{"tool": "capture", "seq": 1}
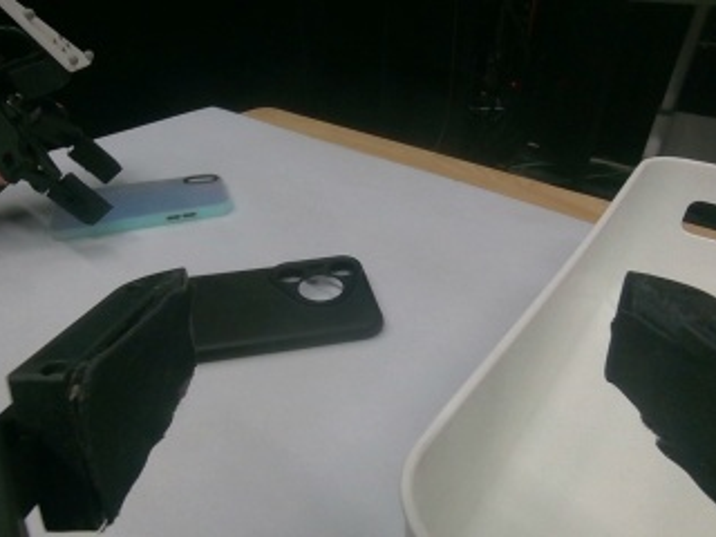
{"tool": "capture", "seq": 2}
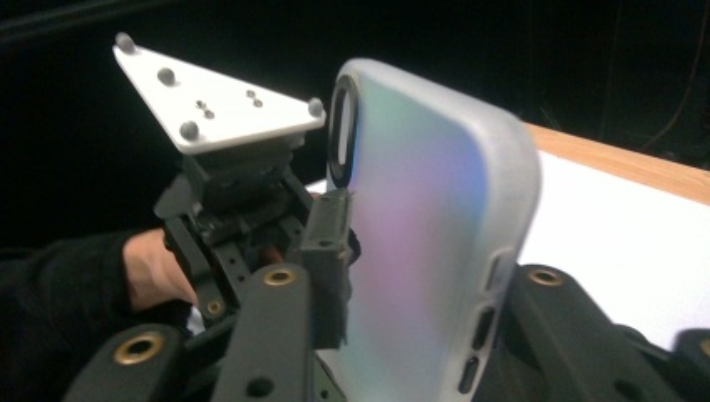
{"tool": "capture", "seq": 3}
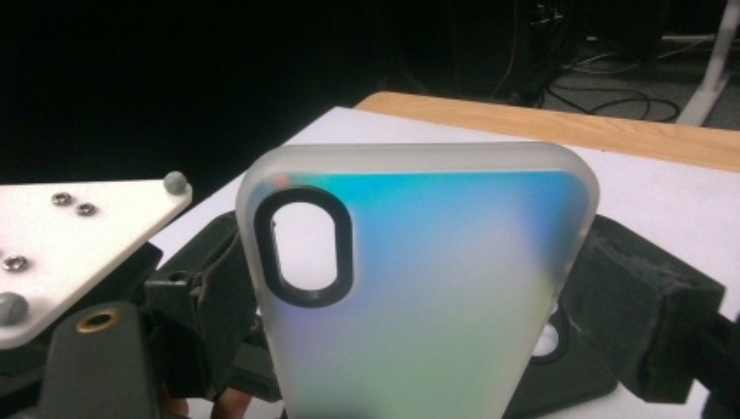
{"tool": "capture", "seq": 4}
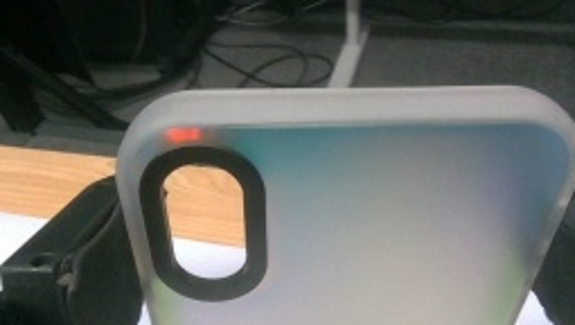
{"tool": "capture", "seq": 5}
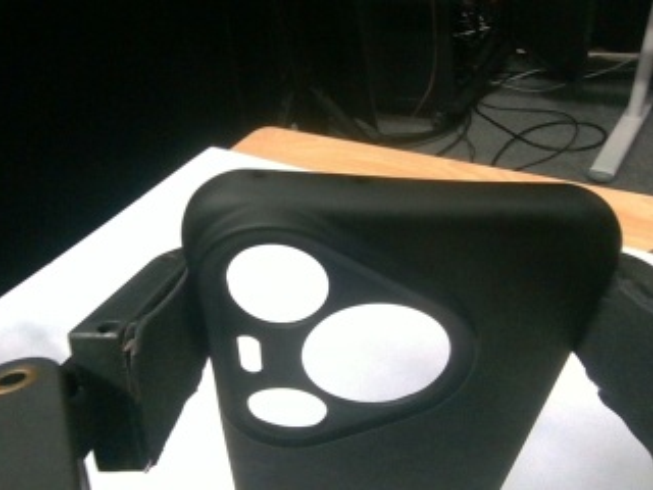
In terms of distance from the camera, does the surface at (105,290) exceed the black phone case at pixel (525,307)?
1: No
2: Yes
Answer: 2
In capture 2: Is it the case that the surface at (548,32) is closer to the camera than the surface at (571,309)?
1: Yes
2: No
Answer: 2
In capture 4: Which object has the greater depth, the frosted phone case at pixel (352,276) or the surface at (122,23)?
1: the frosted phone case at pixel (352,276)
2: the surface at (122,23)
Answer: 2
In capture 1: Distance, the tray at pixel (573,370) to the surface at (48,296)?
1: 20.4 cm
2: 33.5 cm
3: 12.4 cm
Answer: 2
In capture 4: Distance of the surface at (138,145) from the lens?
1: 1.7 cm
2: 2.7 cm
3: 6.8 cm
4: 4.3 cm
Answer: 3
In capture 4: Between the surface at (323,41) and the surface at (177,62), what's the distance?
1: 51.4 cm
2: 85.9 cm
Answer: 1
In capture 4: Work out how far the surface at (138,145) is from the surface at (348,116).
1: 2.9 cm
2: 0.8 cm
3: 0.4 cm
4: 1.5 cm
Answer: 1
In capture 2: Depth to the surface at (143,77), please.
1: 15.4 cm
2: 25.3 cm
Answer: 1
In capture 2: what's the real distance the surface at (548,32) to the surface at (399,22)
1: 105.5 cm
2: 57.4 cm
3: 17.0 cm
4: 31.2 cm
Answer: 2
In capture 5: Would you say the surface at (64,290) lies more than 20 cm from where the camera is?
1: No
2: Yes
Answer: 2
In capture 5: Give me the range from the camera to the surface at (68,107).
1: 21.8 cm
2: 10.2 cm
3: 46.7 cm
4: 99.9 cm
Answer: 4
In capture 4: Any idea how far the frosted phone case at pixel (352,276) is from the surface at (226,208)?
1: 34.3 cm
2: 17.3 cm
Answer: 1
